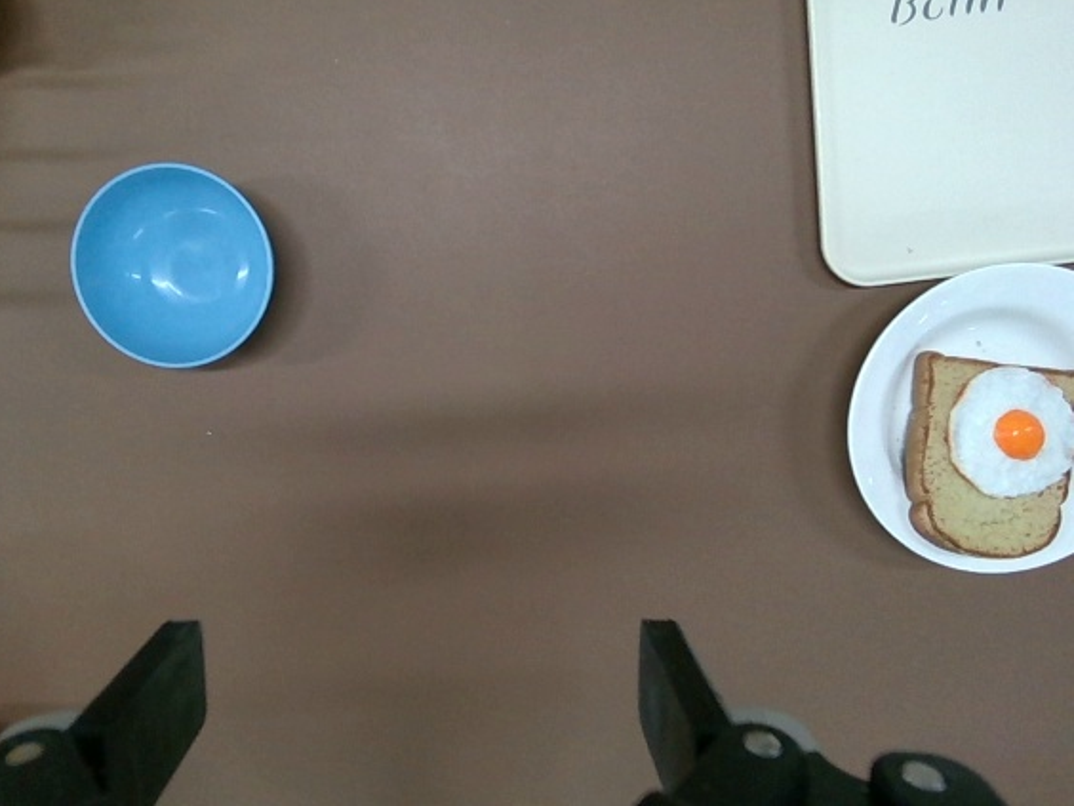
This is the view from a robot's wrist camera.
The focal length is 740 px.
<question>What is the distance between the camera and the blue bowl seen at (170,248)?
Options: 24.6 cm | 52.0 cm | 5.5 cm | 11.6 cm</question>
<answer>52.0 cm</answer>
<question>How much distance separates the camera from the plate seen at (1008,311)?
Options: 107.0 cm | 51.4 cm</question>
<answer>51.4 cm</answer>
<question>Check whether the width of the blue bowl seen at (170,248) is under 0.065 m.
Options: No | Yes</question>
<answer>No</answer>
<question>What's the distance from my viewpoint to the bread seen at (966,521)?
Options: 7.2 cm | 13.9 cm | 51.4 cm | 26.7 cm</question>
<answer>51.4 cm</answer>
